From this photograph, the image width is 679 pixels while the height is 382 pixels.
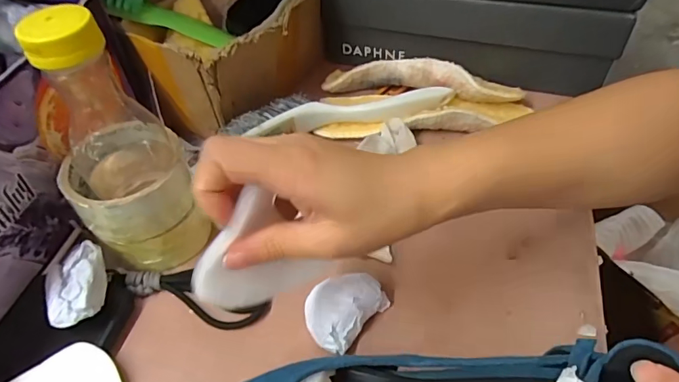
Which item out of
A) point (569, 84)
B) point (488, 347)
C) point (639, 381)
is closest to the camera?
point (639, 381)

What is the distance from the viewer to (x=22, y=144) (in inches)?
12.46

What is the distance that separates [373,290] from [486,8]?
300 millimetres

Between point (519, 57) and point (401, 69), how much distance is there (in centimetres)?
12.1

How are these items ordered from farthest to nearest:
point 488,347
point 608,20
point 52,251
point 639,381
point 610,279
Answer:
point 610,279 → point 608,20 → point 52,251 → point 488,347 → point 639,381

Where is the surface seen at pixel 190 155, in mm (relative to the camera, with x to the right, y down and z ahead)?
(-137, -32, 421)

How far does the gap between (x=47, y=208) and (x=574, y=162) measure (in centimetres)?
37.4

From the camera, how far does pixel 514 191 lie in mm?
262

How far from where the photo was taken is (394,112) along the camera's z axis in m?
0.443

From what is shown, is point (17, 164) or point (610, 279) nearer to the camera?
point (17, 164)

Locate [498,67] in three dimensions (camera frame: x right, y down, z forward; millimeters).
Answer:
(169, -131, 489)

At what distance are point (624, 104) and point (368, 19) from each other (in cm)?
28.6

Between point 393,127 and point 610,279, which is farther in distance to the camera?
point 610,279

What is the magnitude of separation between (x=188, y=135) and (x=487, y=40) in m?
0.318

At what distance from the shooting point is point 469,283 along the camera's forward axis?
1.127ft

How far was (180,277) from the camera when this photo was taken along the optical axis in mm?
353

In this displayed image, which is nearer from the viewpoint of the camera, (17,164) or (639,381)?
(639,381)

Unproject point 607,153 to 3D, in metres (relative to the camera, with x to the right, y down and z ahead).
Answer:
(0.157, -0.022, 0.269)

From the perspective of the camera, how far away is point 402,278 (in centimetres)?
34.7

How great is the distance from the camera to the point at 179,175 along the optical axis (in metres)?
0.328

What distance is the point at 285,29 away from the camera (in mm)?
418

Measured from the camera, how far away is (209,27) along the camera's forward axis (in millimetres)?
452

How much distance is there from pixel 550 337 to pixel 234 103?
13.06 inches
